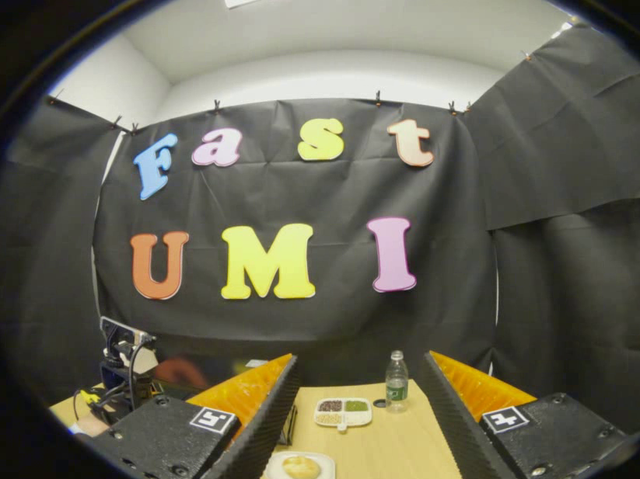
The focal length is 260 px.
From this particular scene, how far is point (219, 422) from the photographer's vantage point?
61 mm

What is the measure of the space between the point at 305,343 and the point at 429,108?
1.477 meters

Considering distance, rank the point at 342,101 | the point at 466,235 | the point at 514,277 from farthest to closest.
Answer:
1. the point at 342,101
2. the point at 466,235
3. the point at 514,277

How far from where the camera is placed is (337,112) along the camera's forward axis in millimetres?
1124

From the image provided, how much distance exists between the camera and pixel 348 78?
1.246 meters

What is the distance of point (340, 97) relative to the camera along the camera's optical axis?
46.06 inches

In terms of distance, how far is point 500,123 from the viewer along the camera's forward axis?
0.786 meters

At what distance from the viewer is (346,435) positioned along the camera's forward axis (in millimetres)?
447

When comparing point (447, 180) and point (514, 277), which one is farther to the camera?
point (447, 180)

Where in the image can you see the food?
[301, 468]

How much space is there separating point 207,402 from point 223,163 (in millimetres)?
1110

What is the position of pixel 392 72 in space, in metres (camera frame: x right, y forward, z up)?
(0.427, 1.305, 1.325)

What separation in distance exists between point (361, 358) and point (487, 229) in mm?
828

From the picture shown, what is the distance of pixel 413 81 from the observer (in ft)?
4.118

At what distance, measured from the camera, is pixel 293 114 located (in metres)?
1.113

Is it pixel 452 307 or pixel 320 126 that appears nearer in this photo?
pixel 452 307

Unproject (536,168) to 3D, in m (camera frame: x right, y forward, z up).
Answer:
(0.746, 0.609, 0.319)

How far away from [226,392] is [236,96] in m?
1.539
